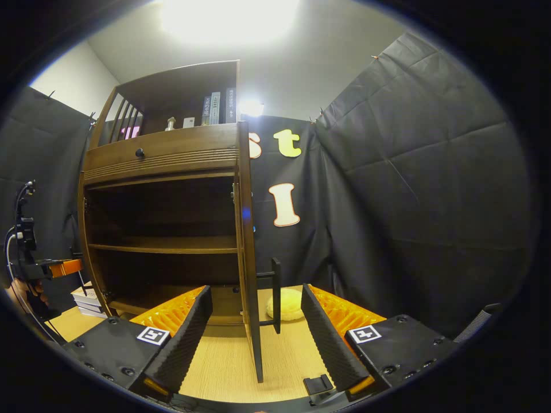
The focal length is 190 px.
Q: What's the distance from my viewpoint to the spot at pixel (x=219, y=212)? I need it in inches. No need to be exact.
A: 33in
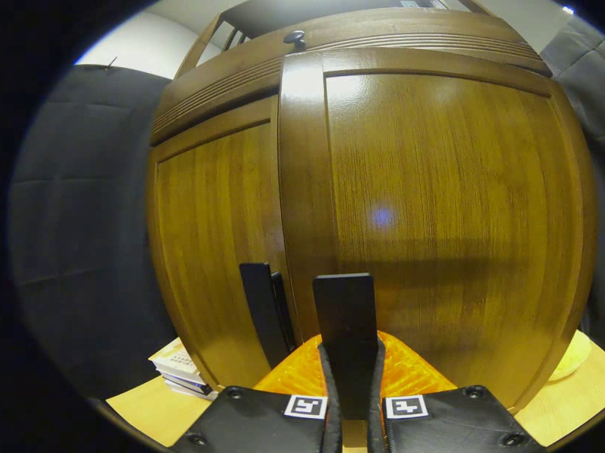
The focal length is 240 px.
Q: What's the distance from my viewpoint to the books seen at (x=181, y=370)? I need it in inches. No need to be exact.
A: 14in
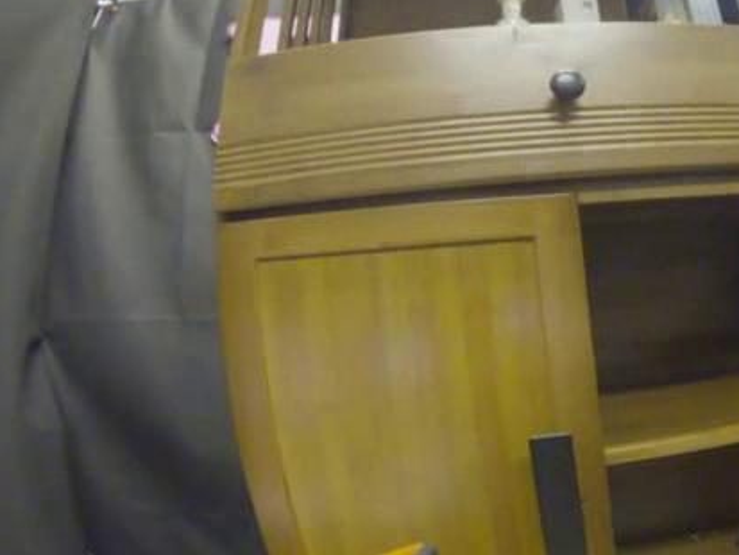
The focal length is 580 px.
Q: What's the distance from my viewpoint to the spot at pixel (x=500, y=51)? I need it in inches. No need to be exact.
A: 13in
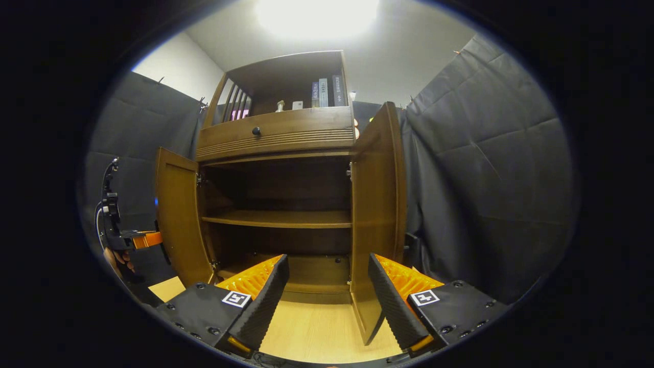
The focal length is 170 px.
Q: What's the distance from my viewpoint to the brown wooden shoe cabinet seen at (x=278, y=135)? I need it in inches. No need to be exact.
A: 17in
